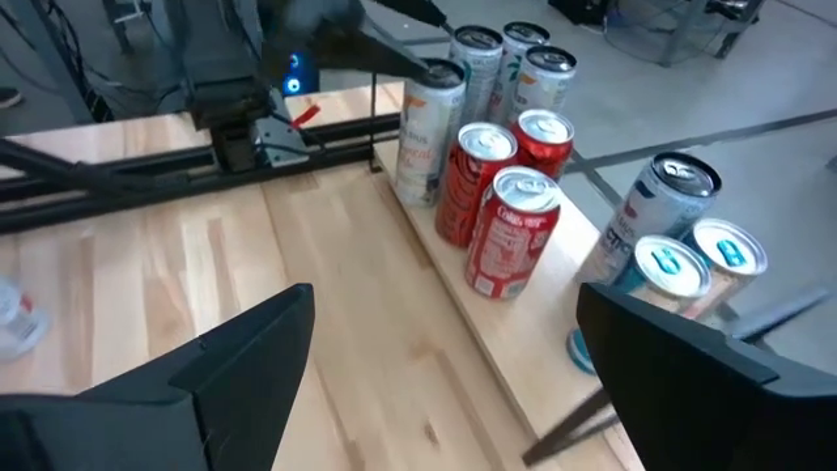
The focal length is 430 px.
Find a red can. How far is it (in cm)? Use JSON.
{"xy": [521, 208], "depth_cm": 33.5}
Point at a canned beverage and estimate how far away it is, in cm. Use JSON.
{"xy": [434, 92], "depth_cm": 38.3}
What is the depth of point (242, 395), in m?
0.071
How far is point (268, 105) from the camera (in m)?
0.504
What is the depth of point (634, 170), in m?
2.034
